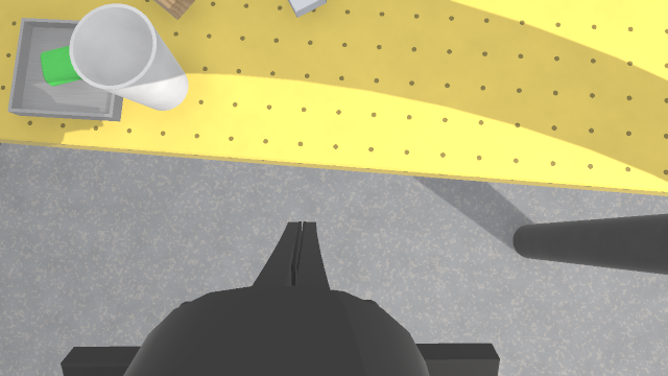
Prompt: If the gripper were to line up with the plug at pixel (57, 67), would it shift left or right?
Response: Left.

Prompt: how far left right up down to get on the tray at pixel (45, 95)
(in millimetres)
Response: Left 275 mm, then up 13 mm.

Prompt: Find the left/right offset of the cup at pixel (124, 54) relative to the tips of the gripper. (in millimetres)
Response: Left 178 mm.

